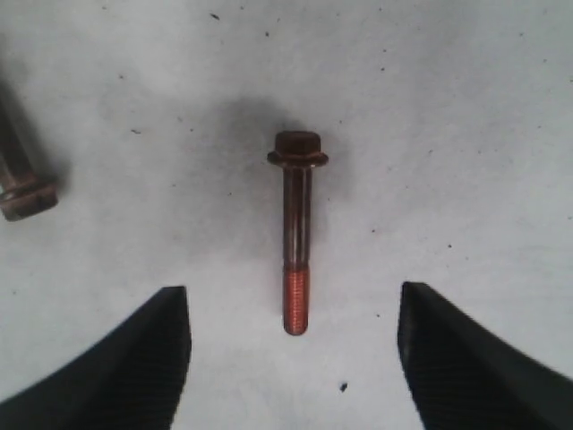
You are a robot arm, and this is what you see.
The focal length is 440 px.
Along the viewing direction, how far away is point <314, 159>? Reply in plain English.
Looking through the camera, point <314, 159> is about 150 millimetres away.
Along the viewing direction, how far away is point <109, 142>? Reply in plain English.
Looking through the camera, point <109, 142> is about 153 millimetres away.
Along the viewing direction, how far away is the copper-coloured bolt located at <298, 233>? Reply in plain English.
Looking through the camera, the copper-coloured bolt located at <298, 233> is about 164 millimetres away.
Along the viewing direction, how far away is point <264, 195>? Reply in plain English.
Looking through the camera, point <264, 195> is about 166 millimetres away.
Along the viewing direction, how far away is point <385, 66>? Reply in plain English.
Looking through the camera, point <385, 66> is about 157 millimetres away.
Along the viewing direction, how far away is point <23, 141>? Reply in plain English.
Looking through the camera, point <23, 141> is about 149 millimetres away.
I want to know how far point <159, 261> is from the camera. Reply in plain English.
Measured from the camera, point <159, 261> is 168 millimetres away.
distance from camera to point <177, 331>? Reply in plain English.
Point <177, 331> is at a depth of 107 millimetres.
